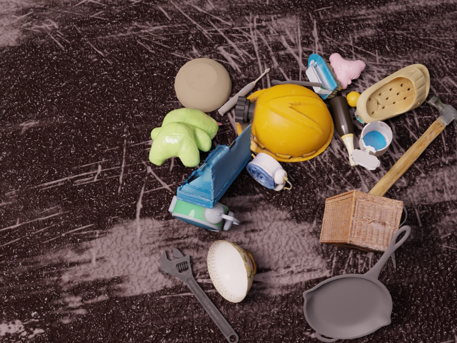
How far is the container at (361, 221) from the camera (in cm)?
98.8
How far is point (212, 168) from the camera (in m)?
0.95
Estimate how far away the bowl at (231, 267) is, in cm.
100.5
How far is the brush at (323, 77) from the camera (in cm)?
113.9
